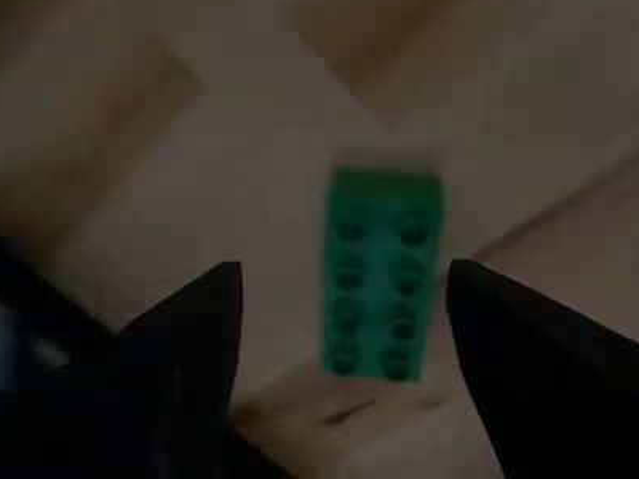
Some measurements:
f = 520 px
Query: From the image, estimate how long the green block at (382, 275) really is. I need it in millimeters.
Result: It's 66 millimeters long.
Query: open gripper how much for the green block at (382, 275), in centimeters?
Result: About 3.2 centimeters, judging by the image.
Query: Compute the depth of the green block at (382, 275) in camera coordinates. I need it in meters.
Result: Maybe 0.149 meters.
